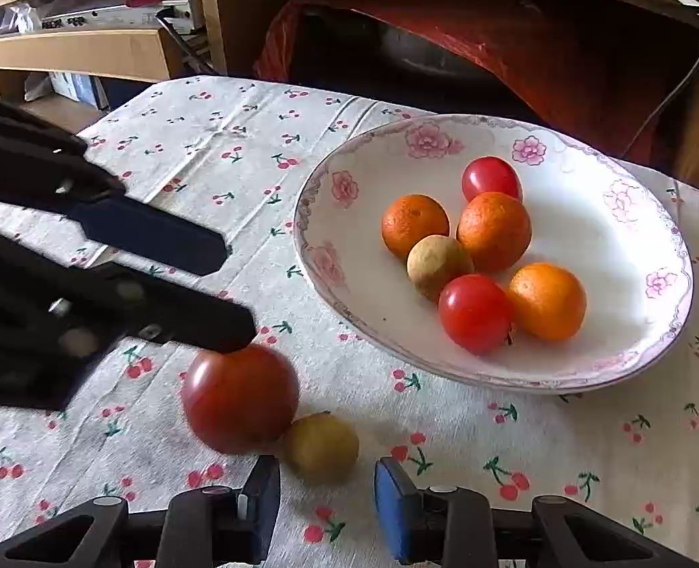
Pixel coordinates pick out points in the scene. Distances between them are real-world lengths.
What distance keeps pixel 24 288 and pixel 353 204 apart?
179 millimetres

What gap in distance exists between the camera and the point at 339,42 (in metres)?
0.432

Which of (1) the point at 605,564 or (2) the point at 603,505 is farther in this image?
(2) the point at 603,505

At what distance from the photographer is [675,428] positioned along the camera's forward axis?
17.0 centimetres

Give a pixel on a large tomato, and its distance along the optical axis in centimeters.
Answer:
(240,398), 15.3 centimeters

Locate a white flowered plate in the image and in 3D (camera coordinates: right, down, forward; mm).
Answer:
(596,197), at (135, -51, 247)

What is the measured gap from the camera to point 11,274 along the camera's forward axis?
3.53 inches

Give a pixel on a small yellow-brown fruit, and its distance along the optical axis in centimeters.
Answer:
(324, 449), 15.5 centimeters

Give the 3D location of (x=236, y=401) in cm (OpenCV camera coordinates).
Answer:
(-3.6, 3.7, 15.3)

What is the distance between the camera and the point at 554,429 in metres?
0.177

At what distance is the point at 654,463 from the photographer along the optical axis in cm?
16.1

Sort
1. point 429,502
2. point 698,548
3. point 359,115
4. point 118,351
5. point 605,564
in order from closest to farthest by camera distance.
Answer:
point 605,564
point 429,502
point 698,548
point 118,351
point 359,115

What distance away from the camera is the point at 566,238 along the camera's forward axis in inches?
9.46

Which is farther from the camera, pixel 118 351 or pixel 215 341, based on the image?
pixel 118 351

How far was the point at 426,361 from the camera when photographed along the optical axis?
164 millimetres

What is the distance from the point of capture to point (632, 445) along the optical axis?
6.62 inches

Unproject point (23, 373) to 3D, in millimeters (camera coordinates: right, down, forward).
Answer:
(-66, 16, 84)

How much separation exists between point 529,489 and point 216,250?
5.66 inches

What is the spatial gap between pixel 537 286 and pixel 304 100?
237 millimetres

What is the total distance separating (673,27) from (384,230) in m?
0.461
